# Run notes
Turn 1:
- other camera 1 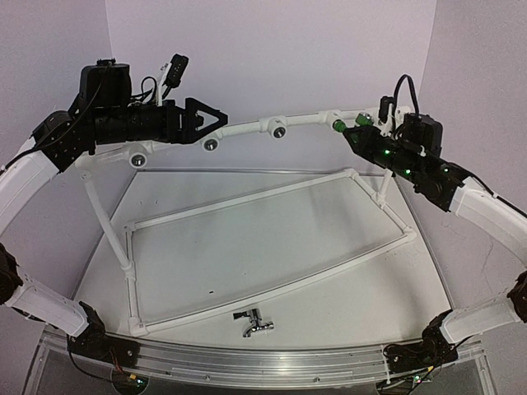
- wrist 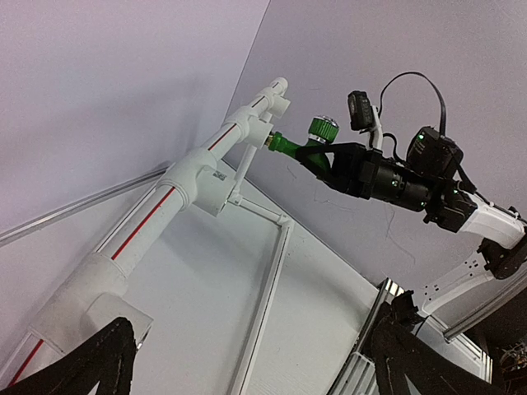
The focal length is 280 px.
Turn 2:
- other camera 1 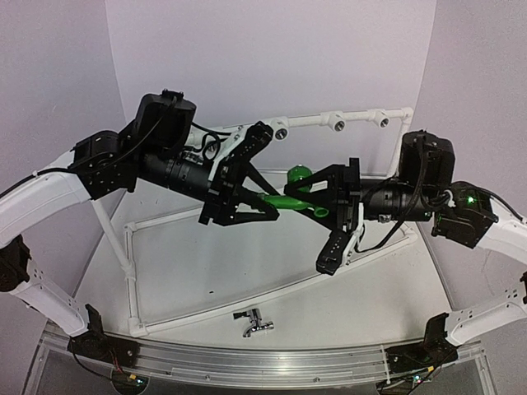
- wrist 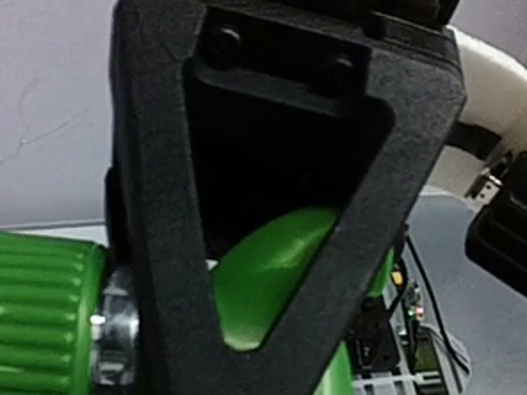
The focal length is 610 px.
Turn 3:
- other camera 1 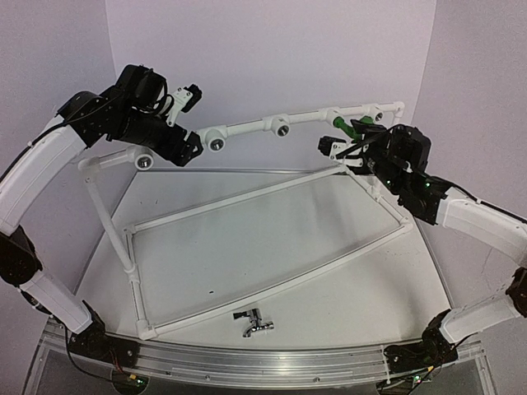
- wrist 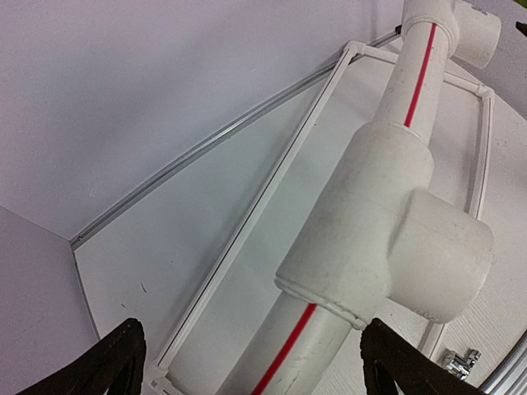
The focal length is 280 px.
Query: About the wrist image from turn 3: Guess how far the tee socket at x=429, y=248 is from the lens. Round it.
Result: About 7 cm
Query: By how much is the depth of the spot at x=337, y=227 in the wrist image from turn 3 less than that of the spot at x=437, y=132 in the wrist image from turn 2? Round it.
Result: 2 cm
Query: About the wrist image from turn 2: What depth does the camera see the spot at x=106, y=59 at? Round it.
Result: About 63 cm
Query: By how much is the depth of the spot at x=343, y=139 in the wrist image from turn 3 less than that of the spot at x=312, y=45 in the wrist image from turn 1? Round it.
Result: 13 cm
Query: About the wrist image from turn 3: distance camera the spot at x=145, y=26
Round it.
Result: About 38 cm
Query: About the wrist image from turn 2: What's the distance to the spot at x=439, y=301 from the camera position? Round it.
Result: About 63 cm
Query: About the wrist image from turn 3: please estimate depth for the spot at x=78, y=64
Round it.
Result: About 36 cm
